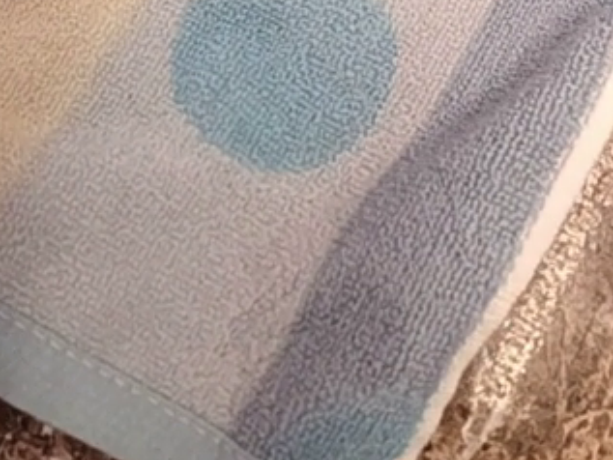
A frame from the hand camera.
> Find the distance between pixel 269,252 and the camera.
130 mm
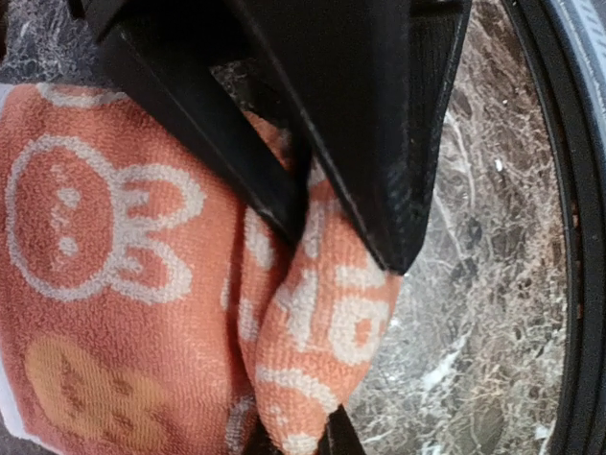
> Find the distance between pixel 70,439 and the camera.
78 mm
